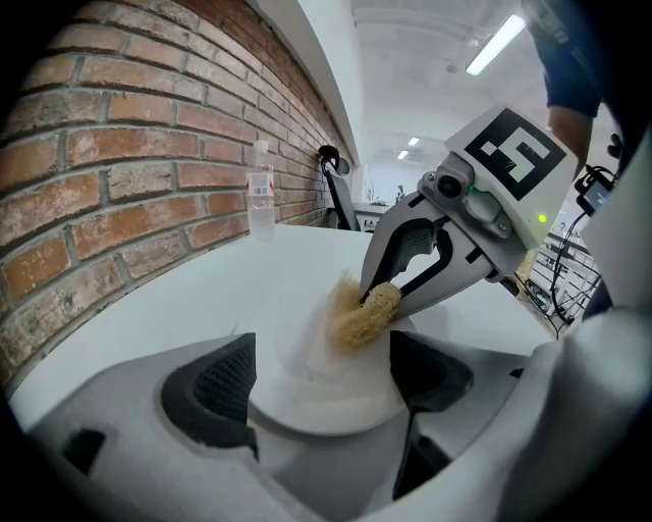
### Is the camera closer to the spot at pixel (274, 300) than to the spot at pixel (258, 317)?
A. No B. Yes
A. No

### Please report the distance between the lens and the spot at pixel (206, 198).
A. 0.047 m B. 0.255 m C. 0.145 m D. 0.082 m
B. 0.255 m

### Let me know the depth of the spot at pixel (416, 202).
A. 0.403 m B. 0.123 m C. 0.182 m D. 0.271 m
B. 0.123 m

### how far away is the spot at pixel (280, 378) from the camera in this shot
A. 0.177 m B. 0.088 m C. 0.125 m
B. 0.088 m

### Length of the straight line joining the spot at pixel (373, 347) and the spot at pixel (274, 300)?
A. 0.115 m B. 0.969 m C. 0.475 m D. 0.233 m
A. 0.115 m

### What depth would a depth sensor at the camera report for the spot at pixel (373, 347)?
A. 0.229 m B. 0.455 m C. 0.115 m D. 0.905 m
C. 0.115 m

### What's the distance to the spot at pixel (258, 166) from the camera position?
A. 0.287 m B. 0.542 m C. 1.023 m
A. 0.287 m

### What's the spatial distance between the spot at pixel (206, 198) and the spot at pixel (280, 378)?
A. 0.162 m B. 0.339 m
B. 0.339 m

